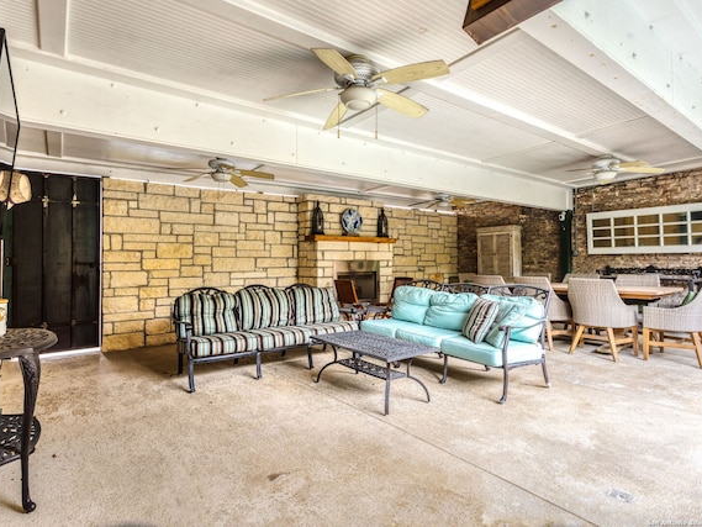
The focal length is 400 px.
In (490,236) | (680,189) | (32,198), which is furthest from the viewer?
(490,236)

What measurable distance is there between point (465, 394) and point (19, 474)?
3.05m

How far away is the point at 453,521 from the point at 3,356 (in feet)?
6.54

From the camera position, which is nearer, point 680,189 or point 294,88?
point 294,88

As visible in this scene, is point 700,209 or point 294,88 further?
point 700,209

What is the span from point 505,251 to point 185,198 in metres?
6.11

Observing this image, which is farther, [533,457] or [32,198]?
[32,198]

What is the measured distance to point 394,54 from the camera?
270cm

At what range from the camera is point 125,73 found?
299 cm

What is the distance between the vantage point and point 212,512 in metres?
1.86

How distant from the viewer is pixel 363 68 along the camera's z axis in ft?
8.83

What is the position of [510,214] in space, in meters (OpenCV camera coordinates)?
(3.35, -1.04, 8.39)

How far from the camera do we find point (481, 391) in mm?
3487

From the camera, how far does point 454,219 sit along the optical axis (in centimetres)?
956

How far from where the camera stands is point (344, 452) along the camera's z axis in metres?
2.42

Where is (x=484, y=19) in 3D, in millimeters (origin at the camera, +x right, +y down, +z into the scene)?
(516, -945, 1546)

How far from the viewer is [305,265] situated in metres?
7.04

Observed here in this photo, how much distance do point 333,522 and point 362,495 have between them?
0.24 metres

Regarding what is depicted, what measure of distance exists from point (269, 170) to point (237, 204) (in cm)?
114

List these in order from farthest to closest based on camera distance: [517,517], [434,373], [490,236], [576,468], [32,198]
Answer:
[490,236]
[32,198]
[434,373]
[576,468]
[517,517]

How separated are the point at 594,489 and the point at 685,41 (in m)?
2.95

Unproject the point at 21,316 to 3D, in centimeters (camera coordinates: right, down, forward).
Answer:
(-413, 67, 512)

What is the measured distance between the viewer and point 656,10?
2.39 metres
